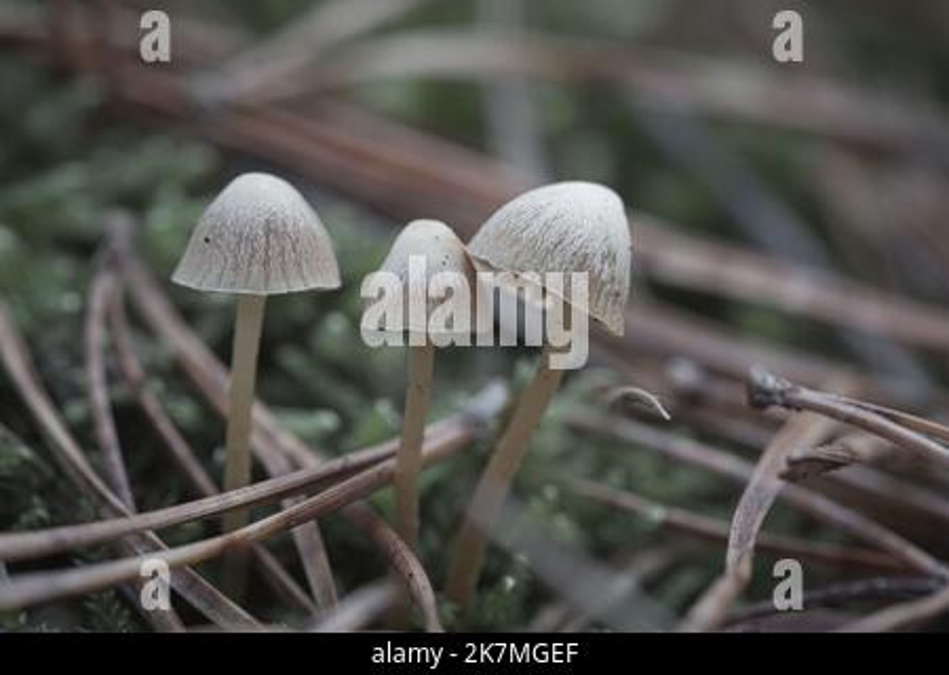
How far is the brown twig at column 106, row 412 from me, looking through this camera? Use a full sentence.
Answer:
From the viewpoint of this photo, the brown twig at column 106, row 412 is 155 millimeters away.
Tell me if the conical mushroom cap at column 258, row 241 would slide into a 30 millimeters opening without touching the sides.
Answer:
yep
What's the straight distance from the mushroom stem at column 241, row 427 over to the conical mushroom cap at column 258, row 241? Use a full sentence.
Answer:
The estimated distance from the conical mushroom cap at column 258, row 241 to the mushroom stem at column 241, row 427 is 19 millimeters.
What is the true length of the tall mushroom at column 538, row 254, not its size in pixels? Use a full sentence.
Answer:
From one end to the other, the tall mushroom at column 538, row 254 is roughly 37 millimeters.
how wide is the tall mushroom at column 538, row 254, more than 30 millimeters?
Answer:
nope
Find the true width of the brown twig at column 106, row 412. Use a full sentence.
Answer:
The true width of the brown twig at column 106, row 412 is 2 millimeters.
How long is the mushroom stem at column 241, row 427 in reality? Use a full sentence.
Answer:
The length of the mushroom stem at column 241, row 427 is about 27 millimeters.
